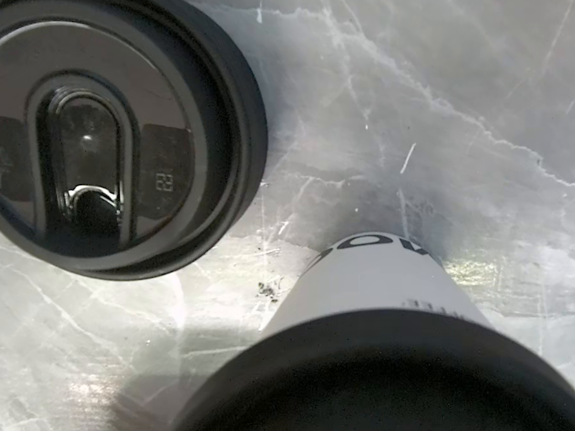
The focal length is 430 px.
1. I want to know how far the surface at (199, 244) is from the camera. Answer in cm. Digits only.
15.6
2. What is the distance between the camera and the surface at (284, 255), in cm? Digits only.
18.0
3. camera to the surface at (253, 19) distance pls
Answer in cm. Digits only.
16.4
